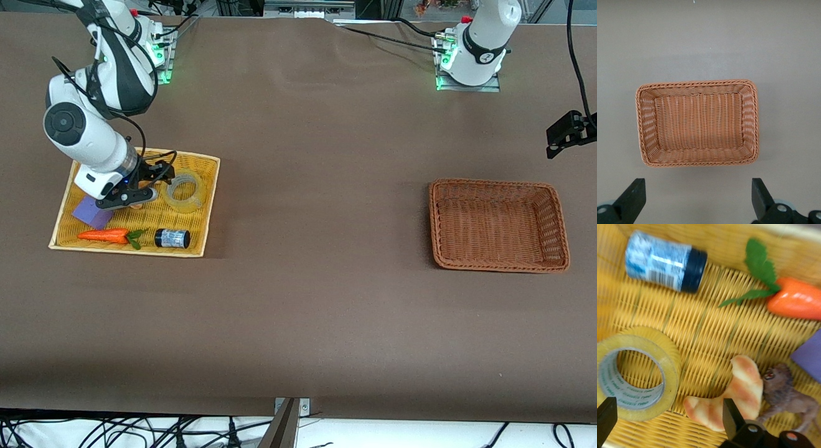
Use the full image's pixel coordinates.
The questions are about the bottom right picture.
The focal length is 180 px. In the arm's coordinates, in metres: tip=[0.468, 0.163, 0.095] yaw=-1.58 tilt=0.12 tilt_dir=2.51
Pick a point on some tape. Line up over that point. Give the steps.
Tape: at (632, 373)
Going straight down, the gripper lands at: (676, 380)
Error right in the picture ~ -0.072 m
Error up in the picture ~ -0.017 m, ignoring height (the point only appears above the landing spot because of the viewpoint)
Picture right, in the arm's axes = (cos(yaw), sin(yaw)) = (cos(-1.58), sin(-1.58)) = (-0.009, -1.000)
Picture up, in the arm's axes = (-sin(yaw), cos(yaw)) = (1.000, -0.009)
Move = error right * picture right + error up * picture up = -0.072 * (-0.009, -1.000) + (-0.017) * (1.000, -0.009) = (-0.016, 0.072) m
Goal = tip + move = (0.468, 0.163) + (-0.016, 0.072) = (0.452, 0.235) m
Length of the move = sqrt((-0.016)**2 + 0.072**2) = 0.074 m
Lined up already (within 0.02 m)? 0.074 >= 0.02, so no
